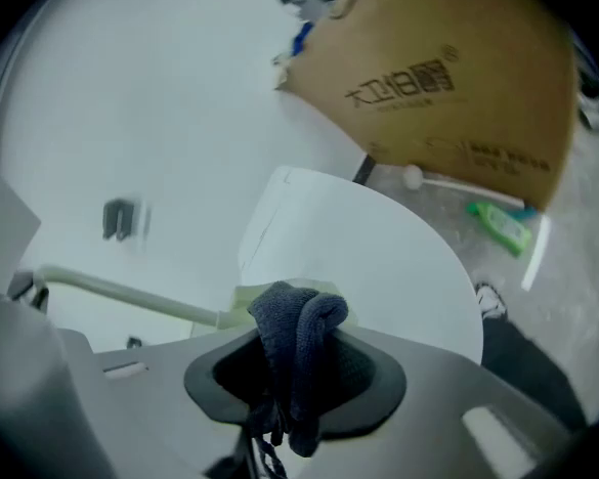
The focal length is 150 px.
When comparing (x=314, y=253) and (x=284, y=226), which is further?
(x=284, y=226)

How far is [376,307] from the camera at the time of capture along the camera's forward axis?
0.474 ft

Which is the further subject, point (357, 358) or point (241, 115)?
point (241, 115)

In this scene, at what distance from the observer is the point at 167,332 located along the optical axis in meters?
0.820

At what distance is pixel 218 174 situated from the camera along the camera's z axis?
0.570 m

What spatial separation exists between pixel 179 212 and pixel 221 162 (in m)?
0.286

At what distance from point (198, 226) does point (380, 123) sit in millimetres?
878

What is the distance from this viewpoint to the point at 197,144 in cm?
48.4

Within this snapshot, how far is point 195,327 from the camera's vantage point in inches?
24.38

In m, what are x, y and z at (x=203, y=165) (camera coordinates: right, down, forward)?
(-0.387, -0.304, 0.530)

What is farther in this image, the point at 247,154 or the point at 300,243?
the point at 247,154

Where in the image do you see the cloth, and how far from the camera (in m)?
(298, 321), 0.080 m

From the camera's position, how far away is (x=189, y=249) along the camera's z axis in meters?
0.659

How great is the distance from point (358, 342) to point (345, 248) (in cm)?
14.4

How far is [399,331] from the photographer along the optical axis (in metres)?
0.117

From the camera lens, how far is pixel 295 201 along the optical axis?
0.353 meters

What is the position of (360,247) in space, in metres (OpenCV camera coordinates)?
(0.076, 0.009, 0.183)

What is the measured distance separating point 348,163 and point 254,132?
0.499 meters
